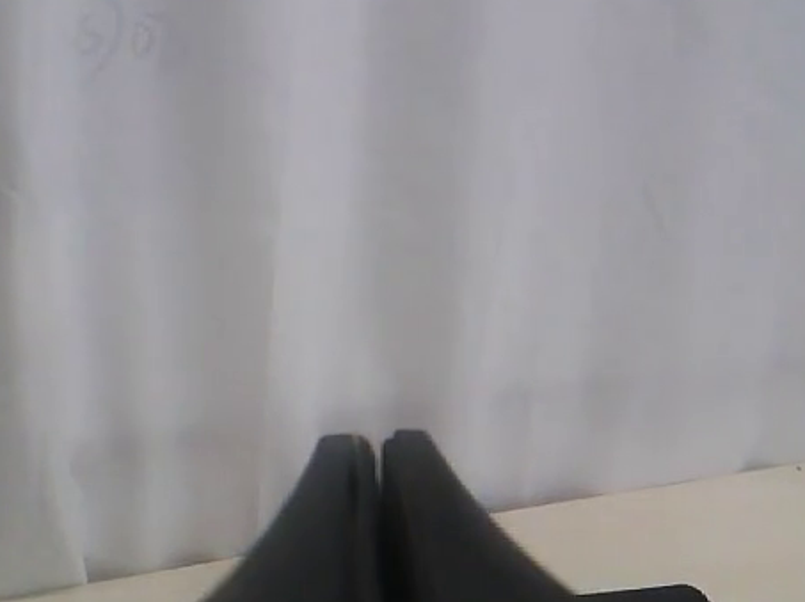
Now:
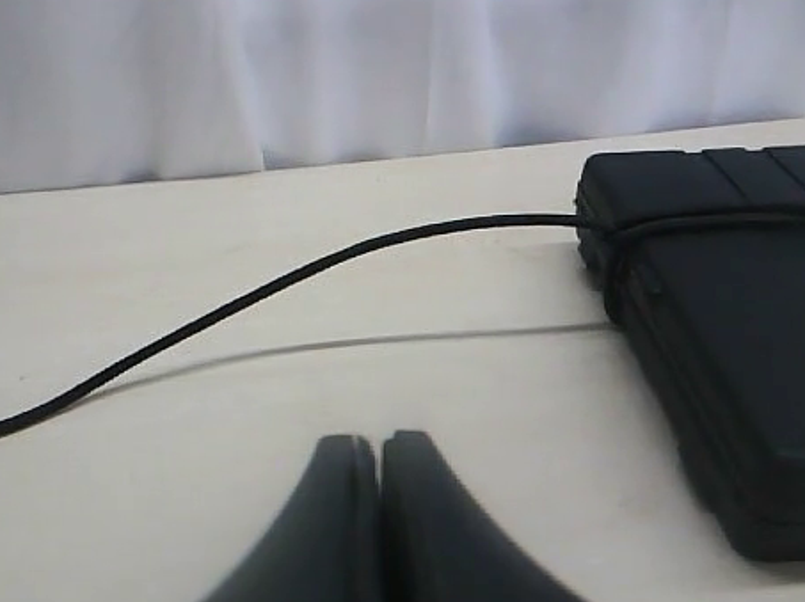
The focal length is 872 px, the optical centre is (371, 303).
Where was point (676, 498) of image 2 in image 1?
out of view
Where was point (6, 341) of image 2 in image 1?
out of view
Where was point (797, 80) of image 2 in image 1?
[592, 461]
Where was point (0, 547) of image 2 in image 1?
out of view
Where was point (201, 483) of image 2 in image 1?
out of view
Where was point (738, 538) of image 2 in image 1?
out of view
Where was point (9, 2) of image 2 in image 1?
out of view
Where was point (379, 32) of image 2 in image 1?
[210, 447]
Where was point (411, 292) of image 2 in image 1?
out of view
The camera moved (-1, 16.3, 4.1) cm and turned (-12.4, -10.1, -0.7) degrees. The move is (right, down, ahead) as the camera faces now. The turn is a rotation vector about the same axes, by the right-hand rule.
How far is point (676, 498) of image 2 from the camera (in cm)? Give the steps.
Match in image 1: out of view, so can't triangulate
Depth ≈ 38.4 cm
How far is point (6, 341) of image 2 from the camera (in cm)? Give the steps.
Match in image 1: out of view, so can't triangulate
Depth ≈ 49.5 cm
